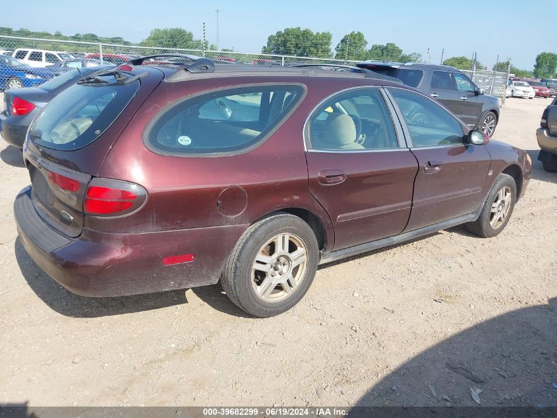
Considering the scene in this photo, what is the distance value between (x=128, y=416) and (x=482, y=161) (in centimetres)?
385

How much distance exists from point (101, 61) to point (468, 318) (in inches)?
507

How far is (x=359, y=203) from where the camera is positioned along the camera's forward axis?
357cm

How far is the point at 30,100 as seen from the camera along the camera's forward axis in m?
6.40

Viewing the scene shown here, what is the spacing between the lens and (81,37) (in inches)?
907

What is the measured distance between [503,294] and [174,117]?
9.88 ft

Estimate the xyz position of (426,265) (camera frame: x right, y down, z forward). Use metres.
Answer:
(1.39, 0.53, 4.36)

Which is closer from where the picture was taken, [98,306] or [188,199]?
[188,199]

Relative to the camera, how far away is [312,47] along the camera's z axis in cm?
2072

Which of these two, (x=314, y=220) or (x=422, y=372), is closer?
(x=422, y=372)

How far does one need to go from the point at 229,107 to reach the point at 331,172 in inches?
33.8

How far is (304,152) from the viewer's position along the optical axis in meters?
3.24

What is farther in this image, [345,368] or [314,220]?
[314,220]

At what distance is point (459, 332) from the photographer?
330 centimetres

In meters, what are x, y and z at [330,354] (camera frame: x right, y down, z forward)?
(0.34, 0.94, 2.99)

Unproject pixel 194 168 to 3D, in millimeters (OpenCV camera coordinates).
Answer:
(-503, -240, 2762)

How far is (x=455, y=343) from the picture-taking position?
3.17 metres

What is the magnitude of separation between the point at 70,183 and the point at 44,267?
0.60 m

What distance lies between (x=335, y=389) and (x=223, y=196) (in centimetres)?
132

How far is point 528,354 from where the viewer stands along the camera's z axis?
3.08m

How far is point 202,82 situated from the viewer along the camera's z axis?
2973 millimetres
